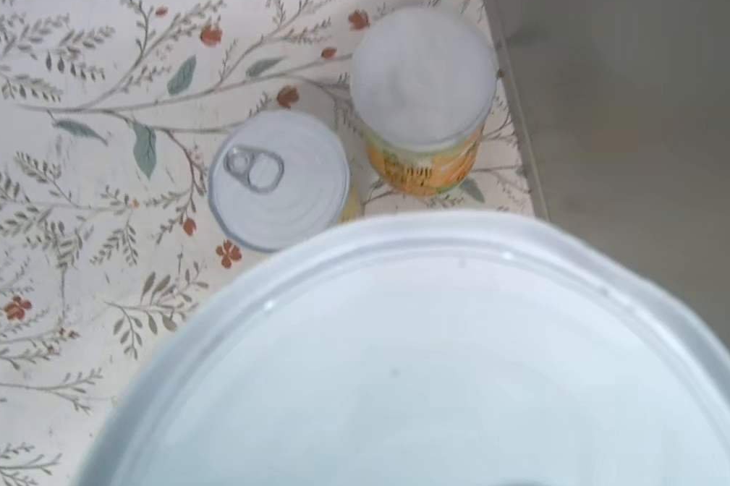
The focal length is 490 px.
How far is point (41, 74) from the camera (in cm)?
34.0
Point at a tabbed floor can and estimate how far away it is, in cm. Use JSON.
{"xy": [280, 179], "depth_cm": 25.8}
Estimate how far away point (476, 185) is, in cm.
32.1
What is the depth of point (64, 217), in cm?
31.2
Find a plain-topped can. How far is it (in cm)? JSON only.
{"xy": [423, 97], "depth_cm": 24.5}
